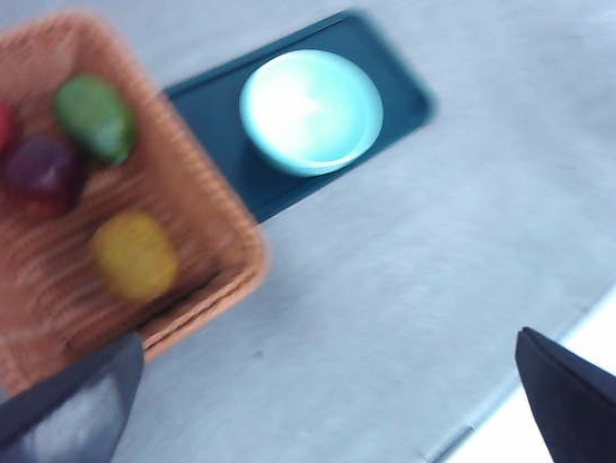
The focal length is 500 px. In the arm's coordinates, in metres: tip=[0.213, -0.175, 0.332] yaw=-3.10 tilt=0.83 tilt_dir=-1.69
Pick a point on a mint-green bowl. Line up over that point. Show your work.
Mint-green bowl: pixel (309, 110)
Where the gripper would land: (267, 434)
Error right in the image ≈ 0.024 m
Error up in the image ≈ 0.298 m
Image right, in the arm's axes = (cos(yaw), sin(yaw)) = (cos(-3.10), sin(-3.10)) = (-0.999, -0.042)
Image up, in the arm's axes = (-sin(yaw), cos(yaw)) = (0.042, -0.999)
Move = error right · image right + error up · image up = 0.024 · (-0.999, -0.042) + 0.298 · (0.042, -0.999) = (-0.011, -0.299) m
Target = tip + move = (0.213, -0.175) + (-0.011, -0.299) = (0.202, -0.474) m
Length of the move = √((-0.011)² + (-0.299)²) = 0.299 m
Already lined up (within 0.02 m)? 0.299 ≥ 0.02, so no
